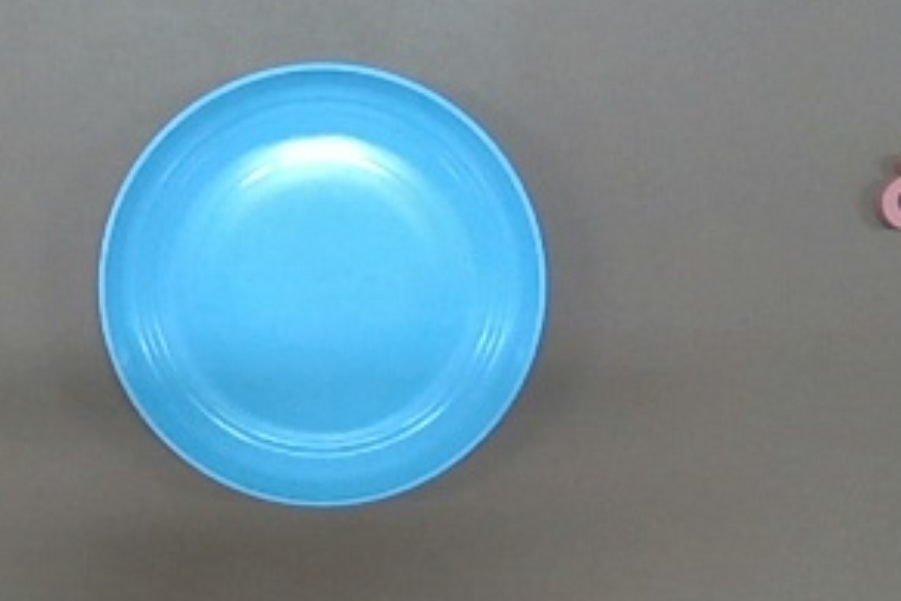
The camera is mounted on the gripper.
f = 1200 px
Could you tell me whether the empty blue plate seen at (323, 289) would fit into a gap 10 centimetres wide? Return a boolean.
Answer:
false
